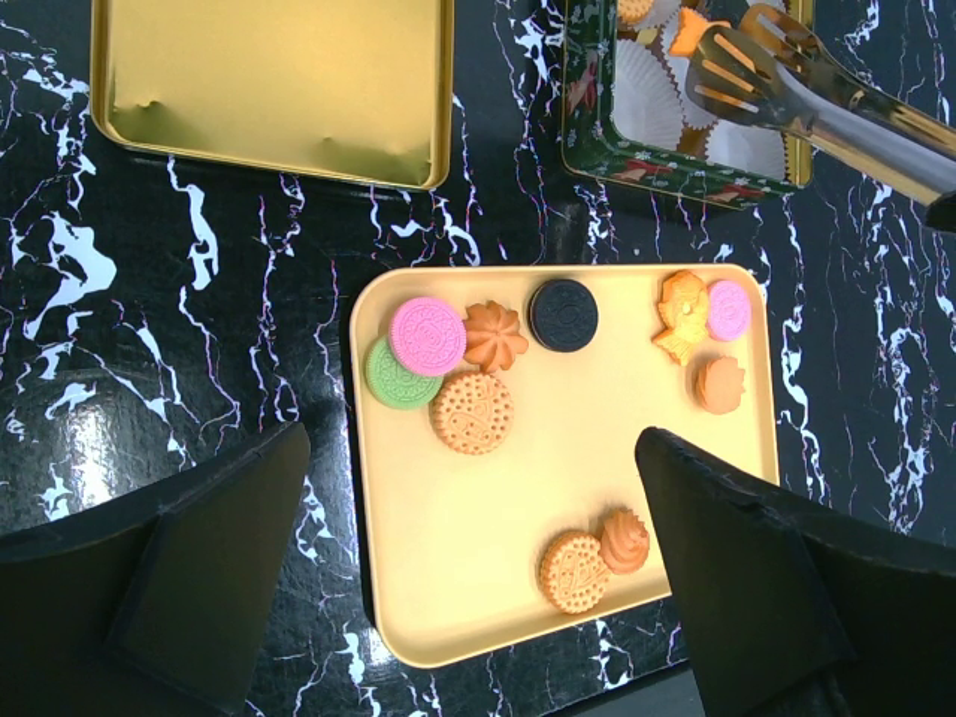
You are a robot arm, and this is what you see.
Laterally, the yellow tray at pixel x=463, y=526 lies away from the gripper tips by 0.8 centimeters left.
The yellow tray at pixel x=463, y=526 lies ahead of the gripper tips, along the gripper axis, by 6.6 centimeters.
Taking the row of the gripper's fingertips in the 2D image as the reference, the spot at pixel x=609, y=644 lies below it.
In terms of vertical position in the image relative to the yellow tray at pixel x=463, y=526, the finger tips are further up.
